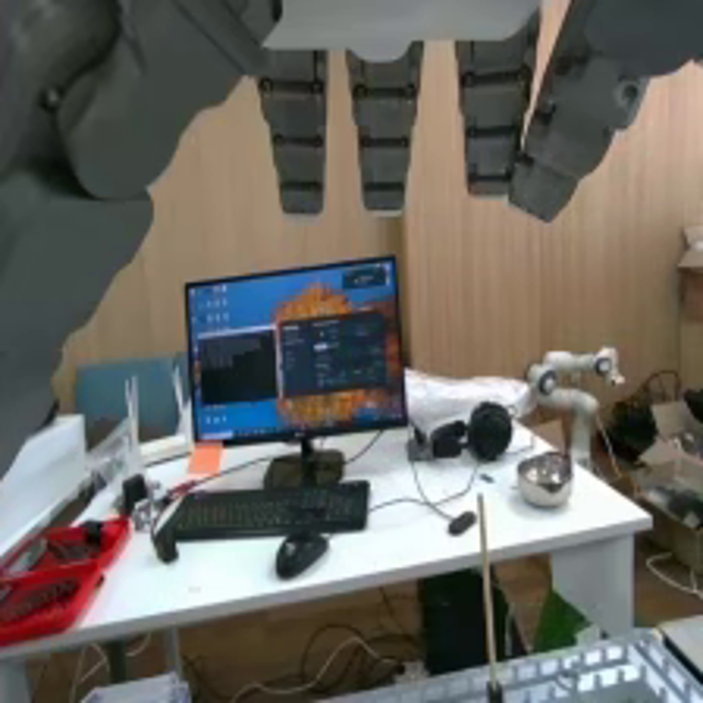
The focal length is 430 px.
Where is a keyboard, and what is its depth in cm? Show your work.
Pixel: (340, 506)
Edge pixels: (170, 520), (364, 505)
Size in pixels = √((364 − 170)² + (520 − 505)²) = 195 px
Physical size ≈ 42.7 cm
Distance = focal length × physical size ÷ size in pixels = 430 × 42.7 ÷ 195 = 94.2 cm
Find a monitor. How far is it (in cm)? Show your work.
Pixel: (302, 356)
Edge pixels: (193, 368), (399, 353)
Size in pixels = √((399 − 193)² + (368 − 353)²) = 207 px
Physical size ≈ 53.0 cm
Distance = focal length × physical size ÷ size in pixels = 430 × 53.0 ÷ 207 = 110.1 cm
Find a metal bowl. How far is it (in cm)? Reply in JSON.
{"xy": [544, 478], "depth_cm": 85.9}
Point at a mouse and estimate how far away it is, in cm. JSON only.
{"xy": [299, 553], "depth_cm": 75.8}
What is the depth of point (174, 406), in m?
2.524
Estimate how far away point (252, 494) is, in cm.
100.5
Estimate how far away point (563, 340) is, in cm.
292.3
